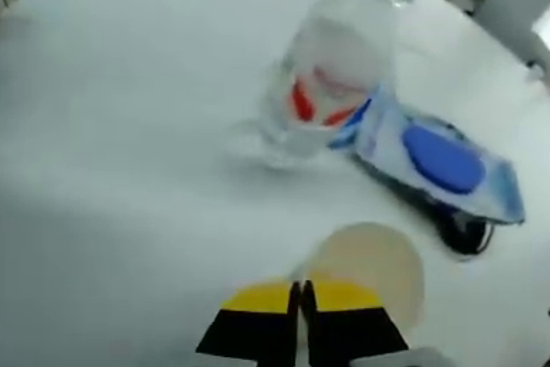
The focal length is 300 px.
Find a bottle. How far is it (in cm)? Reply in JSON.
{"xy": [339, 58], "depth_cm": 15.0}
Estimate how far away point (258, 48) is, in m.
0.314
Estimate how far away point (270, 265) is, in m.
0.196
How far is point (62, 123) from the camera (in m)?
0.181
